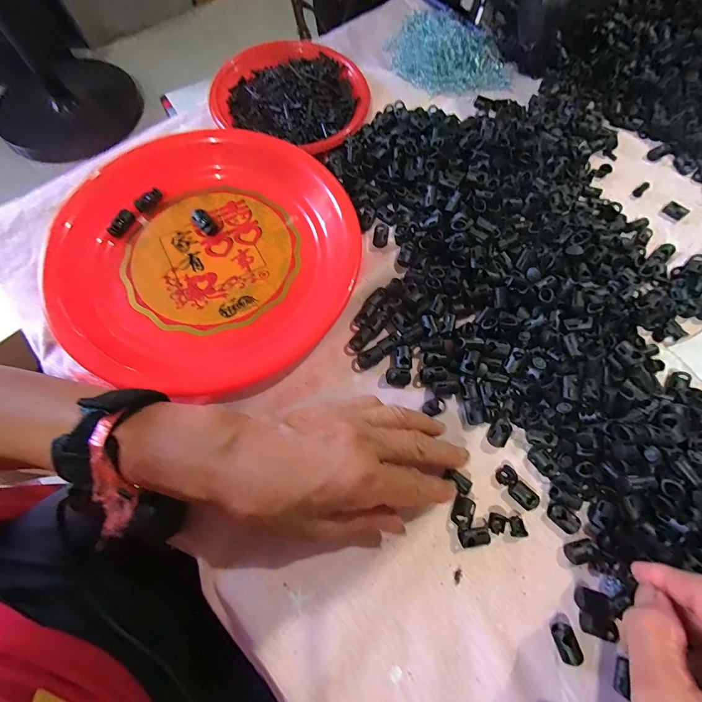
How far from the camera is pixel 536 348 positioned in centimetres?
27.9

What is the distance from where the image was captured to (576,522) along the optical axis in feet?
0.810

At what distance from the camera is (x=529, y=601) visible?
0.236m

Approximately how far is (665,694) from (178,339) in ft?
1.167

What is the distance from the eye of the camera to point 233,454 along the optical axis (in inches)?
7.74

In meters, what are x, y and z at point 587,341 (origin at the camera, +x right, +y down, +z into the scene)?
(0.190, -0.008, 0.279)

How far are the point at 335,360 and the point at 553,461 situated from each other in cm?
18.5

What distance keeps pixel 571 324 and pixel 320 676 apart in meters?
0.305

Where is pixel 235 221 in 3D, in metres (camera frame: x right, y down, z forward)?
(-0.110, -0.123, 0.330)

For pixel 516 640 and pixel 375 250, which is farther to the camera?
pixel 375 250

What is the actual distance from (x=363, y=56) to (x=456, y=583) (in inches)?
21.30

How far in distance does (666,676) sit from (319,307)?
290 millimetres

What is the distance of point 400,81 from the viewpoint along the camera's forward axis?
1.325 feet

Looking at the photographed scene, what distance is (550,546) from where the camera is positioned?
0.248 m

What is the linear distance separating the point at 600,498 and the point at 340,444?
8.00 inches

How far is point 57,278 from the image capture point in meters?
0.295

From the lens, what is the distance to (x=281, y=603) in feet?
0.755

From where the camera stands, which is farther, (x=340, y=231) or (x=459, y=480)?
(x=340, y=231)

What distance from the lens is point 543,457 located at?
10.30 inches

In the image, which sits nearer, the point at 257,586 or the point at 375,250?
the point at 257,586

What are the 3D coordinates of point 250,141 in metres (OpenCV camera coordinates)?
(-0.099, -0.208, 0.344)
